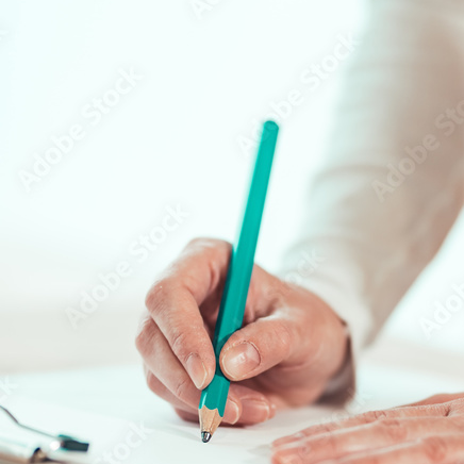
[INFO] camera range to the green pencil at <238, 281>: 27 inches.
